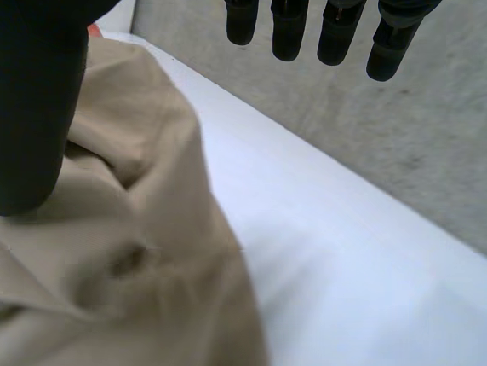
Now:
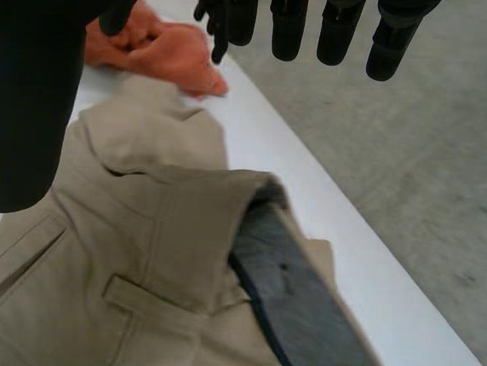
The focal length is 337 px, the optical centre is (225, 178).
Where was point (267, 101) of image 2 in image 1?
[189, 68]
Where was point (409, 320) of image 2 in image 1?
[368, 216]
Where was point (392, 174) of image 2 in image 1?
[318, 91]
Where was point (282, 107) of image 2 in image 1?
[204, 68]
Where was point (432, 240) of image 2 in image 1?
[372, 138]
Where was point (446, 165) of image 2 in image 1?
[360, 63]
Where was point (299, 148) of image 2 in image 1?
[229, 100]
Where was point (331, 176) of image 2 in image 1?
[268, 114]
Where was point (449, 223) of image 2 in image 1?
[380, 117]
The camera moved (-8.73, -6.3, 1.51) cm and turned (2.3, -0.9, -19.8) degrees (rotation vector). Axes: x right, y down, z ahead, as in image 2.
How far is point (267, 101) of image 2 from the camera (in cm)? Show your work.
Same point in image 1: (189, 68)
Lens distortion: small
With the camera's turn undone = (189, 68) rotated by (-2.3, 0.9, 19.8) degrees = (231, 78)
Parallax in x = 231 - 267 = -36 px
Pixels from centre = 231 - 225 = 6 px
Depth = (focal length · move right - pixels from centre · move ahead) / parallax = (337 · (-8.73) - 6 · 1.51) / (-36) = (-2942.01 - 9.06) / (-36) = -2951.07 / (-36) = 82.0 cm
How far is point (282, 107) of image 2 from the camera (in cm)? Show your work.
Same point in image 1: (204, 68)
Lens distortion: small
With the camera's turn undone = (204, 68) rotated by (-2.3, 0.9, 19.8) degrees = (245, 83)
Parallax in x = 245 - 282 = -37 px
Pixels from centre = 245 - 225 = 20 px
Depth = (focal length · move right - pixels from centre · move ahead) / parallax = (337 · (-8.73) - 20 · 1.51) / (-37) = (-2942.01 - 30.2) / (-37) = -2972.21 / (-37) = 80.3 cm
